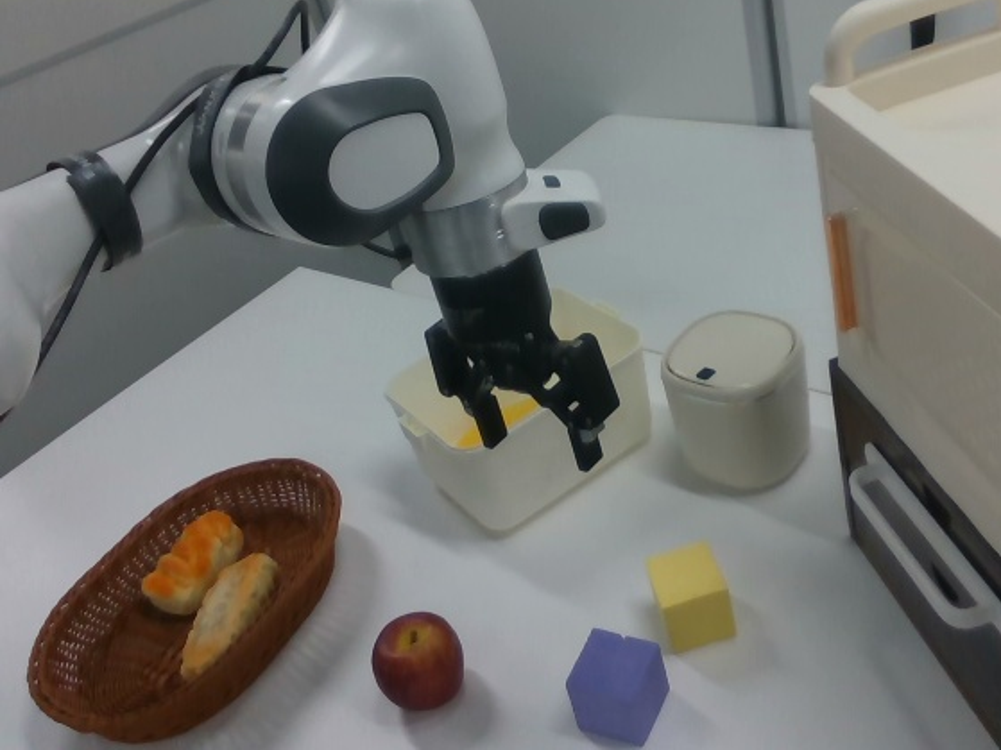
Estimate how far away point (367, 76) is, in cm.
60.3
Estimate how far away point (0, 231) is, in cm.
52.9
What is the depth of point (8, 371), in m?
0.49
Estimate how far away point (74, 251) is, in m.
0.61
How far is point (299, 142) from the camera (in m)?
0.58
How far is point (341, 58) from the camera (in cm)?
60.2
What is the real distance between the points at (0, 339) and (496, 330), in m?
0.30
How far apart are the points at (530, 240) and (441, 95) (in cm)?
11.0
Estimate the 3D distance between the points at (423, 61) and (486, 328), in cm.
17.9
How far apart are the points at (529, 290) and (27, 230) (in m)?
0.30
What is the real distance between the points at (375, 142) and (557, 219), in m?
0.14
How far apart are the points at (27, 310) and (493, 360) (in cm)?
32.2
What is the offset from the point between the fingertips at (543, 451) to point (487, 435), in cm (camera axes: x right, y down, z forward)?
-4.2, -1.0, 1.5
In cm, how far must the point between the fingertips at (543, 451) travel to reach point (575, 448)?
5.1
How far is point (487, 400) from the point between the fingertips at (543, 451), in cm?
5.7
